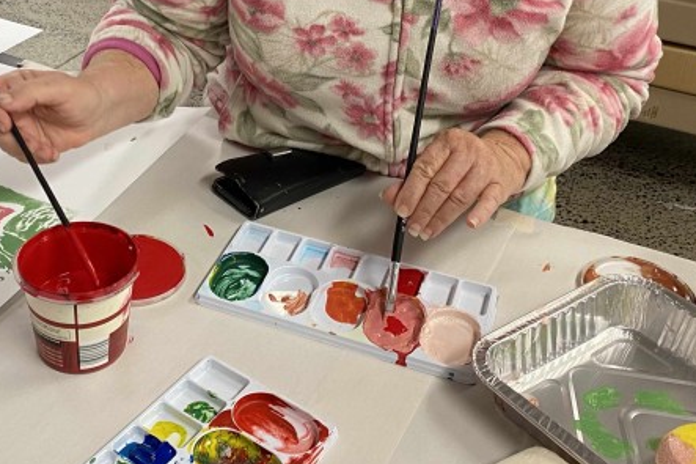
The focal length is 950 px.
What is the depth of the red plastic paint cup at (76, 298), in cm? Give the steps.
Edge pixels: (76, 221), (76, 374)
Physical span ≈ 11.6 cm
Span in the image = 374 - 221 = 153 px
Distance = focal length · physical span / span in the image = 950 · 11.6 / 153 = 72.0 cm
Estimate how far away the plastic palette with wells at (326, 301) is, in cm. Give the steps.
Edge pixels: (220, 254), (484, 333)
Physical span ≈ 23.4 cm
Span in the image = √((484 - 220)² + (333 - 254)²) = 276 px
Distance = focal length · physical span / span in the image = 950 · 23.4 / 276 = 80.5 cm
